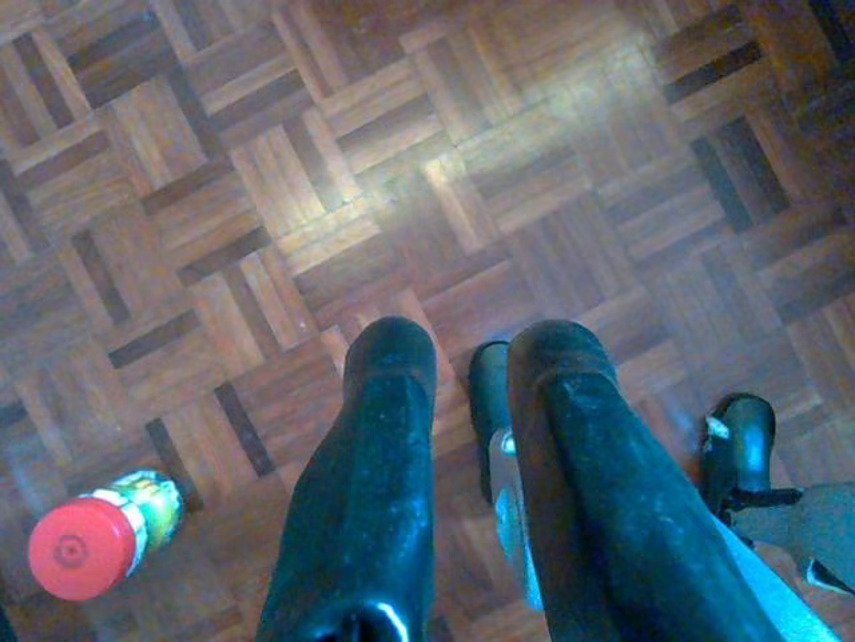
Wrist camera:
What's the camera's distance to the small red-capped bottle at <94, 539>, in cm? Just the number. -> 55.2
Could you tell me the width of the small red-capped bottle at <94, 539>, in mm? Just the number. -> 96
